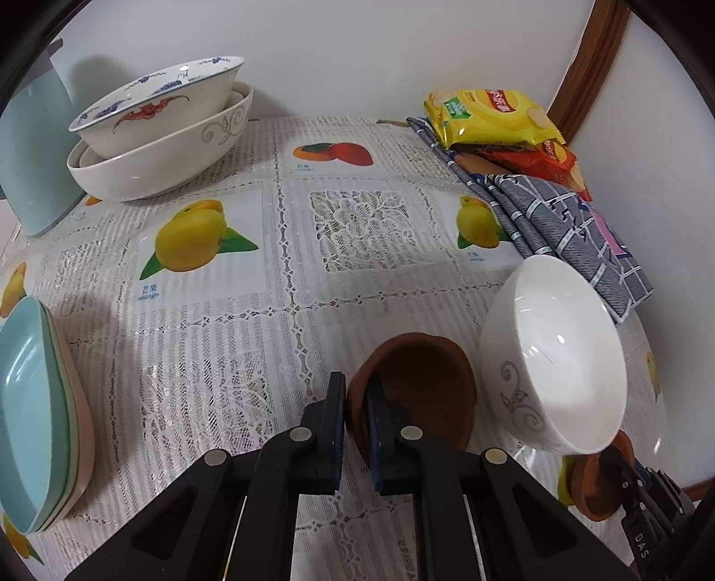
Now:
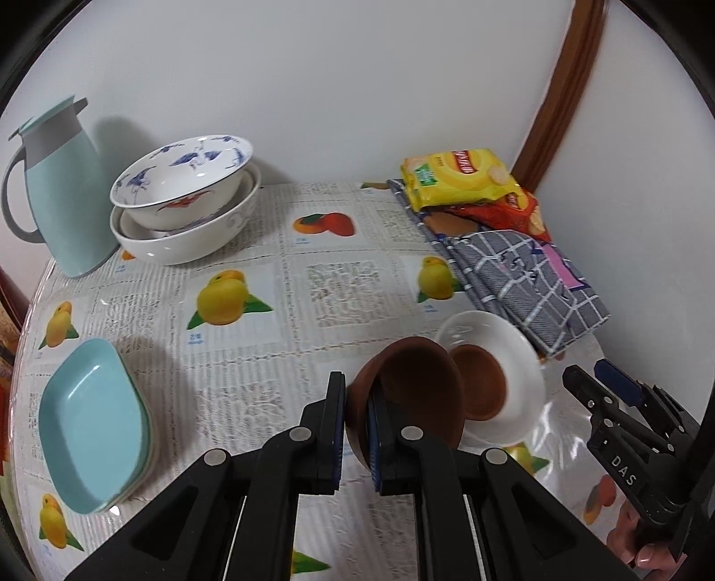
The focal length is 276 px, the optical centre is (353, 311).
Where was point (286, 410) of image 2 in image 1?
[271, 399]
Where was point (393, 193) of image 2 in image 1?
[415, 131]
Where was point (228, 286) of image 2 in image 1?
[199, 219]
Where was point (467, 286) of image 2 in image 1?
[515, 235]
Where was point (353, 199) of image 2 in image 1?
[368, 132]
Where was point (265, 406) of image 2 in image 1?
[239, 394]
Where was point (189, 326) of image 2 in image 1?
[142, 276]
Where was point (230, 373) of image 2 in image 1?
[190, 341]
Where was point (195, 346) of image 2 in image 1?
[146, 302]
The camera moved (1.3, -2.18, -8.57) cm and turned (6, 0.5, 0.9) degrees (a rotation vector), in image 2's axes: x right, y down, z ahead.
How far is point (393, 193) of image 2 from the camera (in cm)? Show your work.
Same point in image 1: (415, 131)
Lens distortion: too large to triangulate
Depth ~ 43.9 cm
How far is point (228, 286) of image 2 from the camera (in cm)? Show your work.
Same point in image 1: (199, 219)
Lens distortion: too large to triangulate
Depth ~ 26.4 cm
